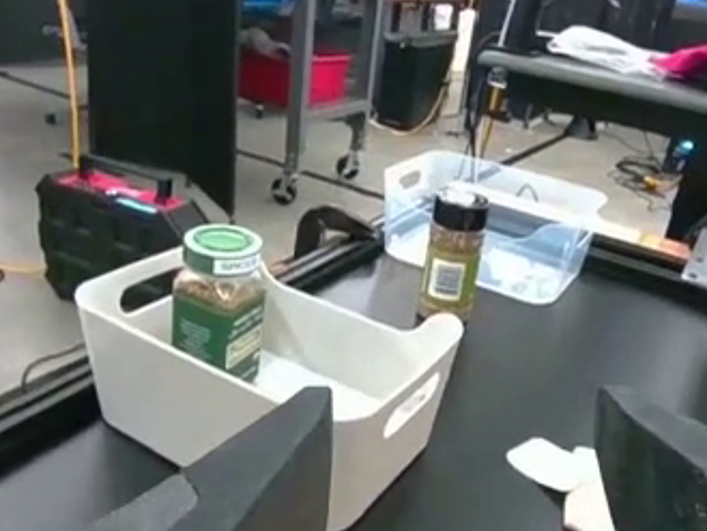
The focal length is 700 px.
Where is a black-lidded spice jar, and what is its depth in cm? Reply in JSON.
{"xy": [463, 207], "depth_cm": 53.8}
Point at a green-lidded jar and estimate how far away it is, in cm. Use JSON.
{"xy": [218, 284], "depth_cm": 39.4}
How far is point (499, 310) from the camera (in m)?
0.62
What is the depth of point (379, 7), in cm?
334.5
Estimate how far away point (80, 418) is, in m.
0.41
